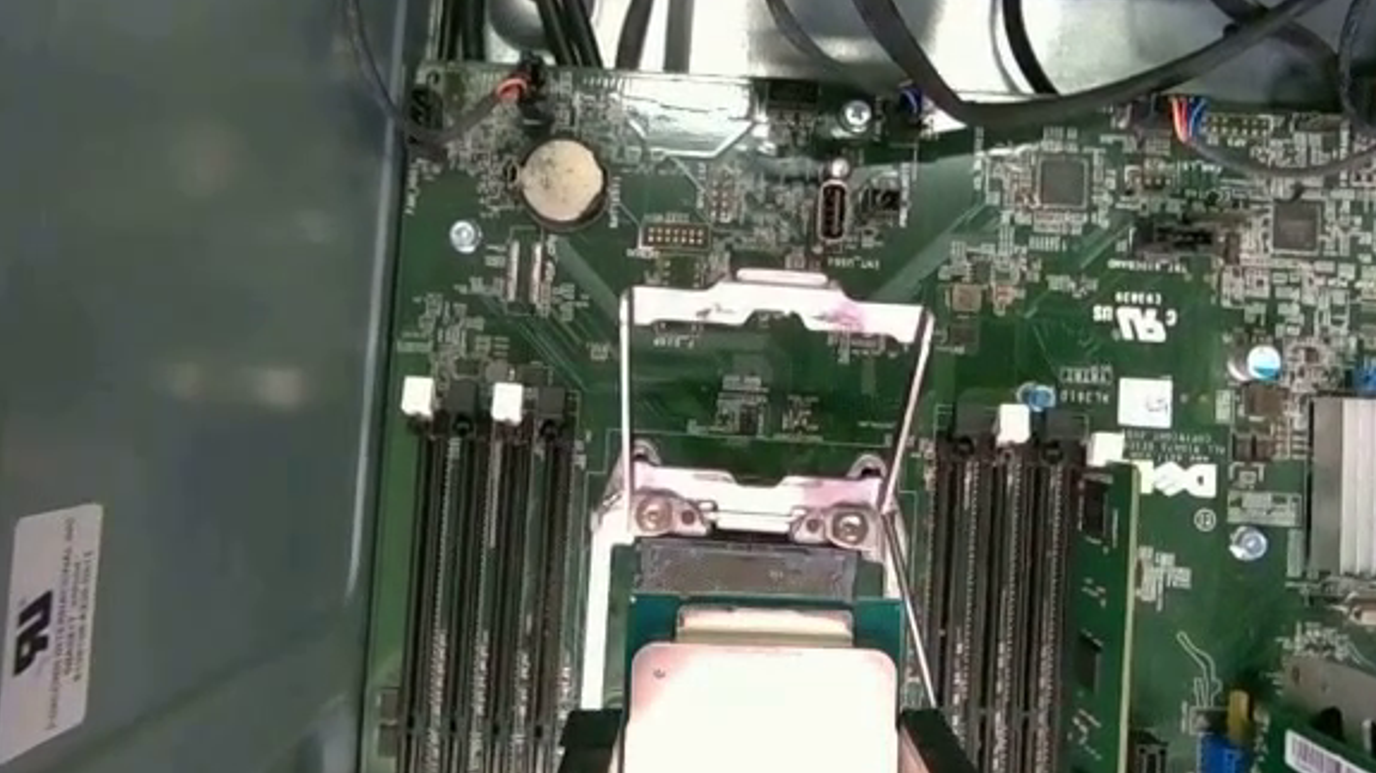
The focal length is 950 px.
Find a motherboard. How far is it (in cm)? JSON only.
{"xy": [1116, 463], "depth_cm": 20.7}
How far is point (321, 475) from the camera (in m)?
0.20
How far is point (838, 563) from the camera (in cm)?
22.2
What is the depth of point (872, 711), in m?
0.15
